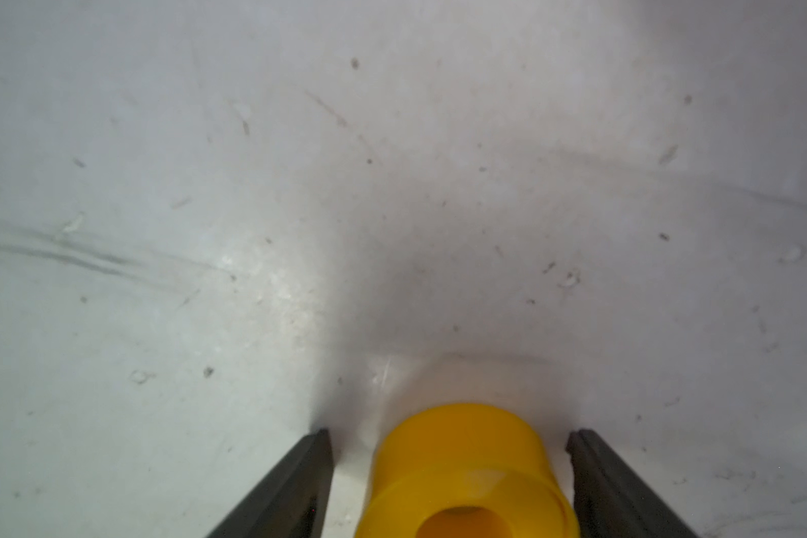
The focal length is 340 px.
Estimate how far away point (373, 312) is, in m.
0.084
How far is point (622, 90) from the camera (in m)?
0.069
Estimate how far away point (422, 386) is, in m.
0.091
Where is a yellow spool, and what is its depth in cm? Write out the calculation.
Location: (479, 486)
Edge pixels: (371, 486), (557, 486)
Size in the image = 557 − 371 = 186 px
Actual size ≈ 4.4 cm
Distance = focal length × actual size ÷ size in the image = 340 × 4.4 ÷ 186 = 8.0 cm
